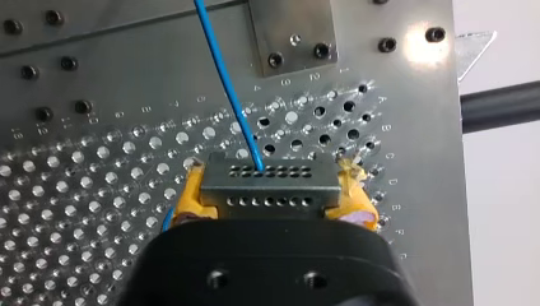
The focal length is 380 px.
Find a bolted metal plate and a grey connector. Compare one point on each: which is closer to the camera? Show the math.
Bolted metal plate: at (289, 31), depth ≈ 24.8 cm
Grey connector: at (268, 174), depth ≈ 12.4 cm
Depths: 12.4 < 24.8
Answer: grey connector
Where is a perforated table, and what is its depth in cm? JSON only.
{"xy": [96, 191], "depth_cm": 29.1}
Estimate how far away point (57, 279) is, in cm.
31.4
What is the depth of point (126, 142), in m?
0.28
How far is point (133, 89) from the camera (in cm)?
26.8
